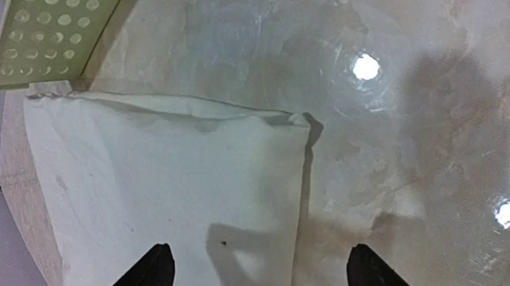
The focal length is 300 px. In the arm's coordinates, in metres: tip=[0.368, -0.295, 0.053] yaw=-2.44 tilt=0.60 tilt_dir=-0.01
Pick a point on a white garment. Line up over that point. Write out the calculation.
White garment: pixel (197, 175)
Where the gripper would land: (297, 223)
Gap right in the picture ≈ -0.036 m
Gap up in the picture ≈ 0.023 m
Picture right, in the arm's axes = (cos(yaw), sin(yaw)) = (cos(-2.44), sin(-2.44)) = (-0.764, -0.645)
Picture up, in the arm's axes = (-sin(yaw), cos(yaw)) = (0.645, -0.764)
Move = gap right * picture right + gap up * picture up = -0.036 * (-0.764, -0.645) + 0.023 * (0.645, -0.764) = (0.042, 0.006) m
Goal = tip + move = (0.368, -0.295) + (0.042, 0.006) = (0.410, -0.289) m
Length of the move = sqrt(0.042^2 + 0.006^2) = 0.042 m
Already lined up (within 0.02 m)? 0.042 >= 0.02, so no
